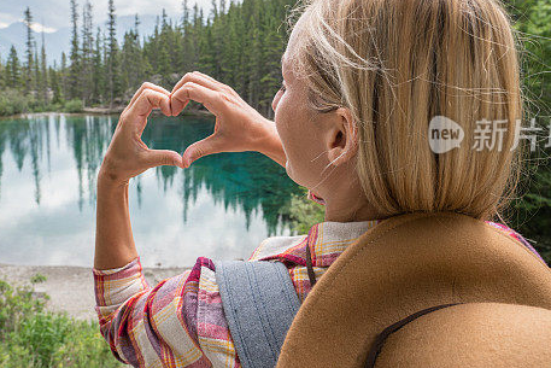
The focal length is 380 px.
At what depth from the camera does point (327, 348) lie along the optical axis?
0.67 metres

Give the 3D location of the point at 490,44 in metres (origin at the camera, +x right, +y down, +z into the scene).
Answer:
(0.39, -0.27, 0.76)

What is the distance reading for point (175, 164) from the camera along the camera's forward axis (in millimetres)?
1092

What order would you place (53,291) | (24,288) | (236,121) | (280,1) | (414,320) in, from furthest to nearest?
(280,1) > (53,291) > (24,288) > (236,121) > (414,320)

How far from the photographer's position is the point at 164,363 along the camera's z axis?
2.93ft

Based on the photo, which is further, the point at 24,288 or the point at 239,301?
the point at 24,288

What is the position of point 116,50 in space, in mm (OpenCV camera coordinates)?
(-28852, -24199, 62257)

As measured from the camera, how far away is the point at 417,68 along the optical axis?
0.73 m

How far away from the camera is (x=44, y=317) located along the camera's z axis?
7.69 meters

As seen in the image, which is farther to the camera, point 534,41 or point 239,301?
point 534,41

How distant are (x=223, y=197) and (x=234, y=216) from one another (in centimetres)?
362

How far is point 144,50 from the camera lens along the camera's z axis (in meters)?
65.4

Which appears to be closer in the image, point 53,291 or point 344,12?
point 344,12

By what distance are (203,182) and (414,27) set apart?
29.3m

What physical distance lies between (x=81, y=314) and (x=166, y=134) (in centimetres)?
2918

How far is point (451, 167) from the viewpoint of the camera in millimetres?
740

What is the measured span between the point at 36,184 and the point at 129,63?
37.7 meters

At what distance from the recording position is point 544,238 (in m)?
11.8

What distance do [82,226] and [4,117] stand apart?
5227 centimetres

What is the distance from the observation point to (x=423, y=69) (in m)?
0.73

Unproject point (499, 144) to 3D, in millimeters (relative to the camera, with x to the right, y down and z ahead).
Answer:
(423, -87, 818)

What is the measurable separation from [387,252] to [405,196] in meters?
0.12

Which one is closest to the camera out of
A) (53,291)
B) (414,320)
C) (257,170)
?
(414,320)
